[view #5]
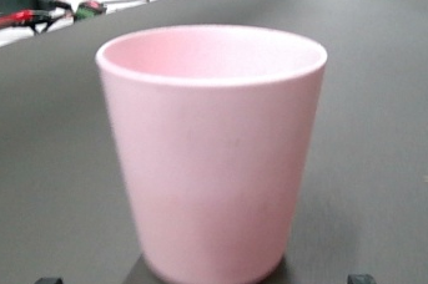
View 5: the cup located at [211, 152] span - 99 millimetres
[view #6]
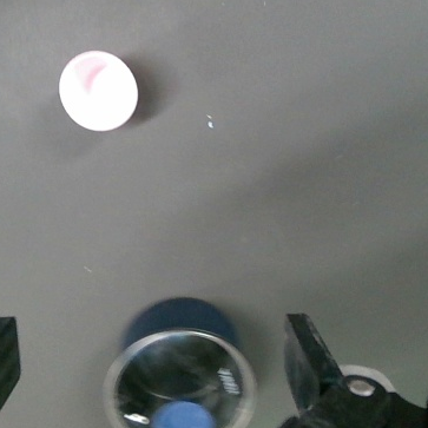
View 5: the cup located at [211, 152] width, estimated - 64 millimetres
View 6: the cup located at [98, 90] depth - 485 millimetres
